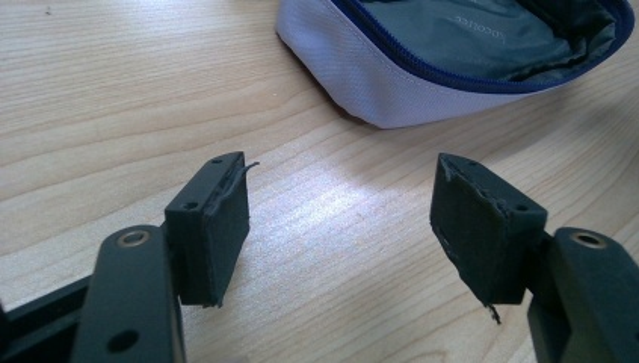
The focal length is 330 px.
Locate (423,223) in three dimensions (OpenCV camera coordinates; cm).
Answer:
(4.5, 1.8, 14.1)

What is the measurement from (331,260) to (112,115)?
0.10 m

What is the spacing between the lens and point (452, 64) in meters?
0.19

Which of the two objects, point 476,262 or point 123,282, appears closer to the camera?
point 123,282

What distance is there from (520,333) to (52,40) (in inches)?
9.11

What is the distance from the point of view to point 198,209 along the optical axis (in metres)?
0.07

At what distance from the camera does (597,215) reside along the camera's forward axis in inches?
6.66

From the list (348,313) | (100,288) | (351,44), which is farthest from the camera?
(351,44)

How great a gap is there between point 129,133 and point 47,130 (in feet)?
0.09

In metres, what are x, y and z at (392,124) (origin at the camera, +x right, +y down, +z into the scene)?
(0.034, -0.026, 0.153)

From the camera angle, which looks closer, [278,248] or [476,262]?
[476,262]

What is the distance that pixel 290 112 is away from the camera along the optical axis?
0.509 ft

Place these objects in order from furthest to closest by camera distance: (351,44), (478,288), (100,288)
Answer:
(351,44)
(478,288)
(100,288)

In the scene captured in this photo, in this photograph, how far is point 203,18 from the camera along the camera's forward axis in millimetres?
174

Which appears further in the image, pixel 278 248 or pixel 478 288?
pixel 278 248

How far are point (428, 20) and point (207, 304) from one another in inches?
8.49

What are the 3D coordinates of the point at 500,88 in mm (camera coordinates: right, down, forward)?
(78, -40, 140)

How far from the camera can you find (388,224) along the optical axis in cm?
13.7

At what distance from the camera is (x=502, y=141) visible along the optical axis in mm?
181

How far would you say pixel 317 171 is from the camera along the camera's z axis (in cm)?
14.2

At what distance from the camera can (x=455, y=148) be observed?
169 mm

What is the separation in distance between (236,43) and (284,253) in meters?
0.12

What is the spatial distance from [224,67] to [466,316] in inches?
6.00
